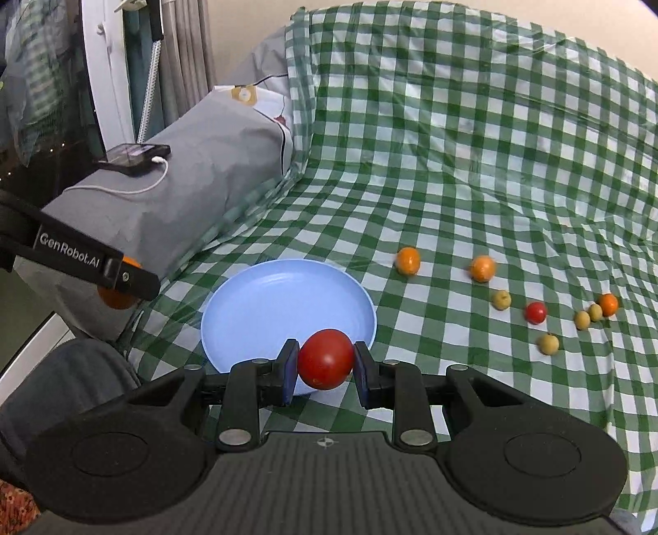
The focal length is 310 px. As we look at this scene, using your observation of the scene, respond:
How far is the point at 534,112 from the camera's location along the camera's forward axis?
1.554 feet

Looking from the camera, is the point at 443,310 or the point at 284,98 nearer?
the point at 443,310

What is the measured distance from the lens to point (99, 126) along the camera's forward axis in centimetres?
80.3

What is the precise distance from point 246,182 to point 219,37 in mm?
779

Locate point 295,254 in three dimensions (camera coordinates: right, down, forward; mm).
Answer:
(-46, -31, 442)

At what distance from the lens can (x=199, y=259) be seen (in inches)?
17.41

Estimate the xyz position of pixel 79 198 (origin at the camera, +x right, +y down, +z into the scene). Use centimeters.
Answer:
(-33.1, -10.4, 30.3)

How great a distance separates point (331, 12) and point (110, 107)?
2.745 ft

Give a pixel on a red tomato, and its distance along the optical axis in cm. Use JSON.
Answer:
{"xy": [325, 359], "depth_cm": 12.9}

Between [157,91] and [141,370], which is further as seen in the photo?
[157,91]

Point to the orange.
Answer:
(117, 298)

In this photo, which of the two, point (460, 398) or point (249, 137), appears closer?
point (460, 398)

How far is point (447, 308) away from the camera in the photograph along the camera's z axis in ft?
1.247

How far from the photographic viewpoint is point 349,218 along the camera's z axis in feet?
1.712

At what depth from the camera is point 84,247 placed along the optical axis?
0.096 m

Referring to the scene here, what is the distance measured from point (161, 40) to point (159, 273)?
671 millimetres

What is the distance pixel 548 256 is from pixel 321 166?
1.661 feet

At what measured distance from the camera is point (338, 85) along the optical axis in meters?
0.597

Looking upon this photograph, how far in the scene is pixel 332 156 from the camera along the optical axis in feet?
2.155
